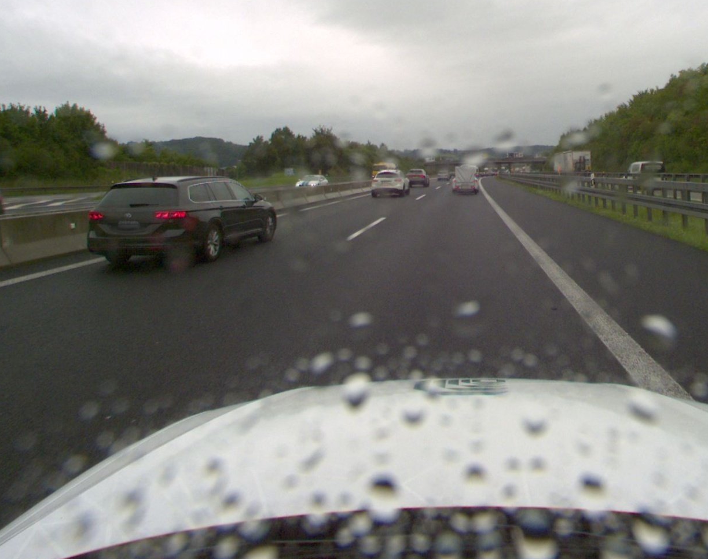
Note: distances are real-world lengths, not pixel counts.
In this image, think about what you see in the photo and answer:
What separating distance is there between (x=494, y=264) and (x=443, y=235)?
4.15m

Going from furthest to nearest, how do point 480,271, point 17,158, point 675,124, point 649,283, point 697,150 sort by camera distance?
point 17,158, point 675,124, point 697,150, point 480,271, point 649,283

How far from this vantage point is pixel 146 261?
8.75 meters

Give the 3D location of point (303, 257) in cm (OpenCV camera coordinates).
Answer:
(-80, -43, 1035)

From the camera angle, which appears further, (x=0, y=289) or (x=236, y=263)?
(x=236, y=263)

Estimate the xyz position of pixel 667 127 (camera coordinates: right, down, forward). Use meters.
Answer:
(34.81, -16.12, 55.63)

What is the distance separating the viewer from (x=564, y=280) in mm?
7358

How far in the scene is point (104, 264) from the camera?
907 cm

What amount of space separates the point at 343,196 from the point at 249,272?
25.5 metres

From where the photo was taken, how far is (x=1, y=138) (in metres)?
70.7

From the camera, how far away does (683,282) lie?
6867mm

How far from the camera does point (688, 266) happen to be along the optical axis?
7882 millimetres

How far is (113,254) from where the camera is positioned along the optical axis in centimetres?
890

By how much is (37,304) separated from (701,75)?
71609 millimetres

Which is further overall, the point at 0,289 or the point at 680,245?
the point at 680,245

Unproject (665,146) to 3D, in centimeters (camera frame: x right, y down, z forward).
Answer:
(3435, -1395, 5556)

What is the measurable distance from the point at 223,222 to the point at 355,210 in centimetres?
1141

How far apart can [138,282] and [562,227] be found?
9840mm

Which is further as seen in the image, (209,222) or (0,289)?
(209,222)

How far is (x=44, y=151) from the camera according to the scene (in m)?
70.3

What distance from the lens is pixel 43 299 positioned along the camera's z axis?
7846 millimetres

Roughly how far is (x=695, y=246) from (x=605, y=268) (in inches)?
124

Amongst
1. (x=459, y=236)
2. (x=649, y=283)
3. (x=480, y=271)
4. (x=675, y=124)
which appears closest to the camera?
(x=649, y=283)
